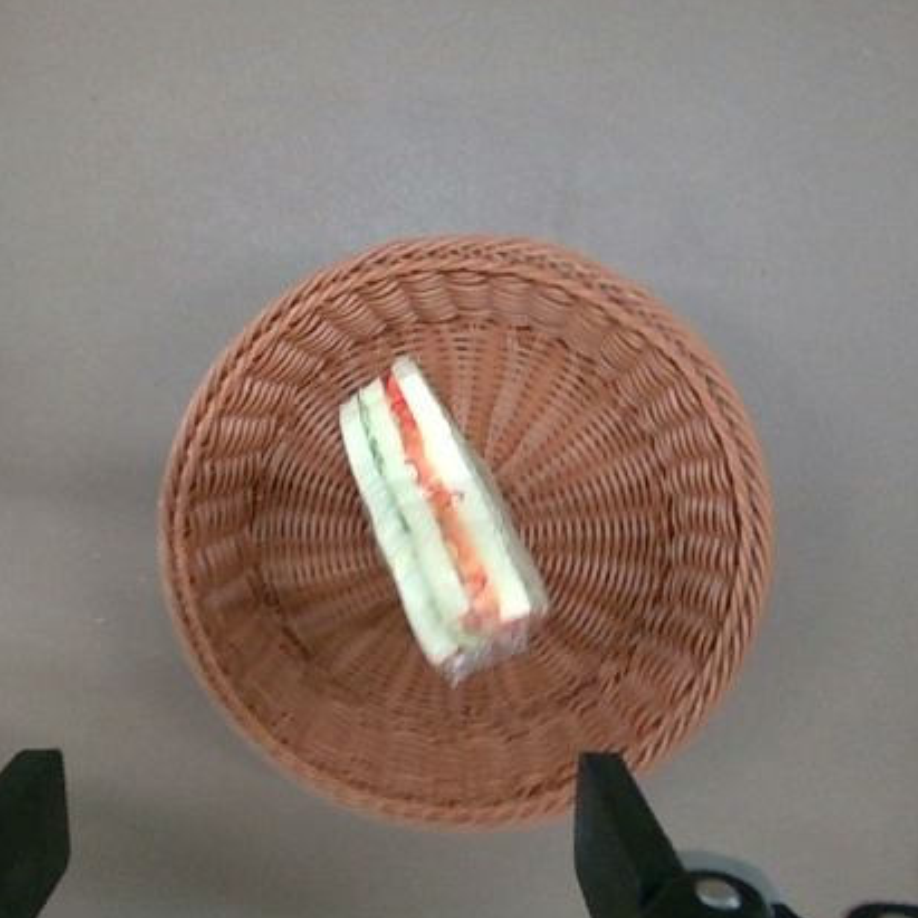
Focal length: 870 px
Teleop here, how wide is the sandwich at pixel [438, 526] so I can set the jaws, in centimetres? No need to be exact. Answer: Around 6 centimetres across.
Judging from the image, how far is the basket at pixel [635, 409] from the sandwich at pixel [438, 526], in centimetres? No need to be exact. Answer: Close to 14 centimetres.
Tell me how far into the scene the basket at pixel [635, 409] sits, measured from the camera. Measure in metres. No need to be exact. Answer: About 0.44 metres from the camera.
